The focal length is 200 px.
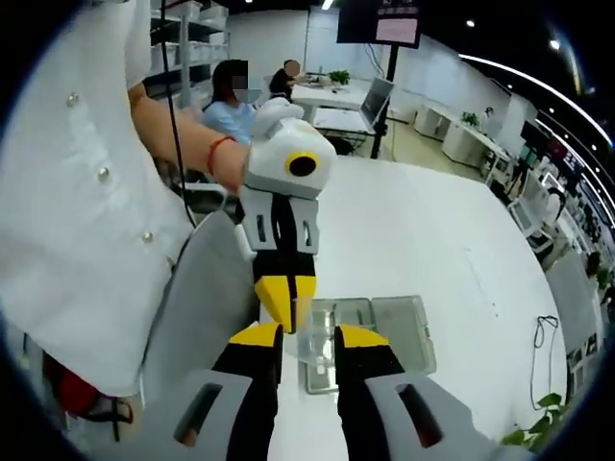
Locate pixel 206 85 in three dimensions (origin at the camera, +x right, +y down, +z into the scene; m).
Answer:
(-1.333, -1.949, 1.880)

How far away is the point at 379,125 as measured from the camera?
845 mm

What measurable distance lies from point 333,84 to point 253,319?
3.246 metres

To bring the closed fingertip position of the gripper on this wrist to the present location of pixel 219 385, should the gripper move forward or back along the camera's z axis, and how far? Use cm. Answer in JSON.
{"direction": "back", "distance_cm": 7.3}

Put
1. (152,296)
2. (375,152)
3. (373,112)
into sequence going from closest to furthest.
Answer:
(152,296), (373,112), (375,152)

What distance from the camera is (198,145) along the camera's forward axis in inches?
10.22

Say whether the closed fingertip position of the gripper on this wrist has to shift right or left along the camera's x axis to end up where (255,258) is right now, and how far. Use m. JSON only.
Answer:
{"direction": "left", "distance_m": 0.046}

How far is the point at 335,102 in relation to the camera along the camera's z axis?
1.736 metres

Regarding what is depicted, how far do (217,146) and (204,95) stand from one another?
101.26 inches

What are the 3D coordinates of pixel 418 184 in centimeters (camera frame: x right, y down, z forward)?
(43.3, -19.4, 69.5)

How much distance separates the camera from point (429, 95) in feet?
10.969

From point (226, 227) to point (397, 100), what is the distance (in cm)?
506.4

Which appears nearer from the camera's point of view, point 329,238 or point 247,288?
point 247,288

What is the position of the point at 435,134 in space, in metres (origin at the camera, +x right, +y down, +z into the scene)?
(3.003, -2.338, 3.652)

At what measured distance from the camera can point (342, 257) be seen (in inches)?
17.54

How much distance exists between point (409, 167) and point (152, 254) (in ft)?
3.058

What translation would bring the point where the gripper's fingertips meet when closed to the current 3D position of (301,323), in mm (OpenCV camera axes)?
(-9, 8, 24)

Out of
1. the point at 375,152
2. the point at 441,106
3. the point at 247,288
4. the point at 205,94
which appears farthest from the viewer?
the point at 441,106

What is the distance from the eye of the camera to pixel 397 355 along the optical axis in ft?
0.923

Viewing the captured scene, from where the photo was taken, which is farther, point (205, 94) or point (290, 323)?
point (205, 94)

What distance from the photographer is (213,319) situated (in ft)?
0.905

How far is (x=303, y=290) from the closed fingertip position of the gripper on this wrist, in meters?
0.042

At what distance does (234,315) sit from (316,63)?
500.2 centimetres

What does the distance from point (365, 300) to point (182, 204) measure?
0.340m

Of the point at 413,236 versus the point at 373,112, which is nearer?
the point at 413,236

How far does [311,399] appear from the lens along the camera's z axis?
0.248 metres

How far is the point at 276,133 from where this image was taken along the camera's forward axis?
144 millimetres
